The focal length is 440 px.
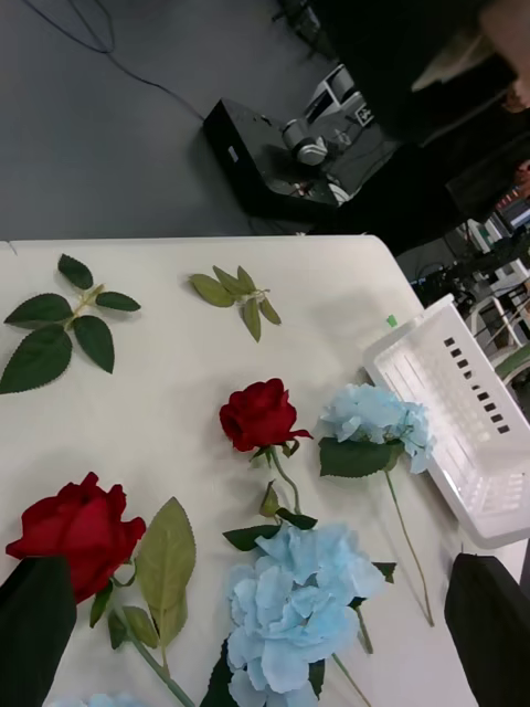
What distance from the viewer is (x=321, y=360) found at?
65.5 centimetres

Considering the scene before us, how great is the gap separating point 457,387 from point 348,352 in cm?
30.1

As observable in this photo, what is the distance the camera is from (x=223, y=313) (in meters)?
0.551

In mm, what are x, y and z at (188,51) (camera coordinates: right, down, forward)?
(-449, -1829, 2587)

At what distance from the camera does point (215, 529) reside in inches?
15.97

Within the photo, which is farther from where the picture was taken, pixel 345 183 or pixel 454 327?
pixel 345 183

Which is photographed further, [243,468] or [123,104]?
[123,104]

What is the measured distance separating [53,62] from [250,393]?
1.956 m

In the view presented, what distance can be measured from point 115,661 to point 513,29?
0.415 meters

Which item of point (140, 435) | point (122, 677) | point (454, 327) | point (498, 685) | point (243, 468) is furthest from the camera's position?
point (454, 327)

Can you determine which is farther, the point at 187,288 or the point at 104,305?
the point at 187,288

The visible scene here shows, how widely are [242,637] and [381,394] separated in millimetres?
324

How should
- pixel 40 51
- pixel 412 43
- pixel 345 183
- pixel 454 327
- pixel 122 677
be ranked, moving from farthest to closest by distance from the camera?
pixel 345 183 → pixel 40 51 → pixel 454 327 → pixel 122 677 → pixel 412 43

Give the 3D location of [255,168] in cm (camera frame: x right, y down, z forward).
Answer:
(-3.3, -88.1, 204.8)

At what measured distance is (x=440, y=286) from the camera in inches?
44.52

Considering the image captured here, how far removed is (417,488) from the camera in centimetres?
67.2

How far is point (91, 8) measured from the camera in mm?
2093

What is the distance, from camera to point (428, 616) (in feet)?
1.806

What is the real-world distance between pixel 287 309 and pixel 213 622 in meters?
0.421

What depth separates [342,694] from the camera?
0.415m

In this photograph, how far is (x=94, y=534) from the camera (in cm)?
26.9

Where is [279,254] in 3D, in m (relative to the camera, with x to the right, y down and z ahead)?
(0.028, -0.163, 0.711)

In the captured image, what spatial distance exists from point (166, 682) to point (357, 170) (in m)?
3.339
